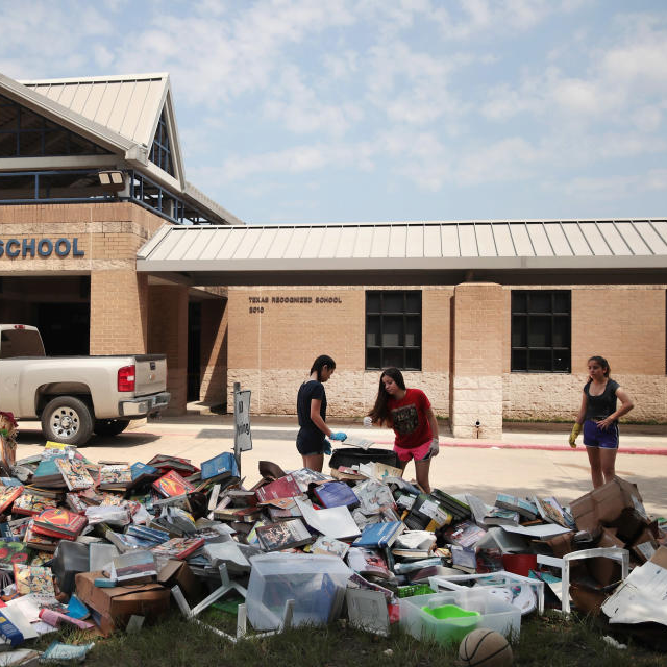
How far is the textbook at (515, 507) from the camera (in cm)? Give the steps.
Edges: (496, 496), (539, 515)
Physical size ~ 43.5 cm
Size in pixels = sqrt((539 - 496)**2 + (515 - 496)**2) = 47 px
Focal length ~ 710 px
Distance from the camera = focal length * physical size / size in pixels = 710 * 43.5 / 47 = 657.1 cm
